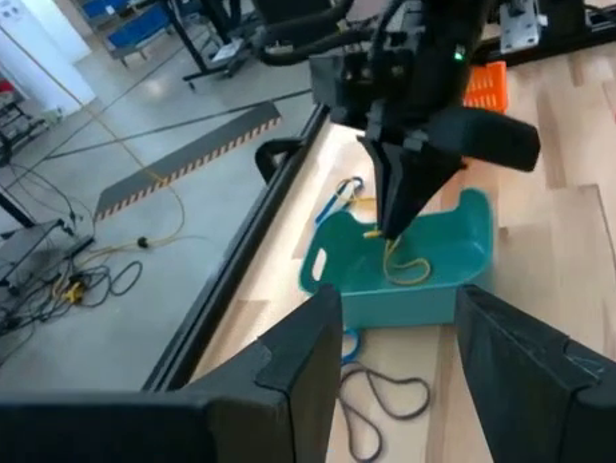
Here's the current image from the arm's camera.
- Is the teal basket at (446, 237) less than 70 cm from where the fingers end?
Options: Yes | No
- Yes
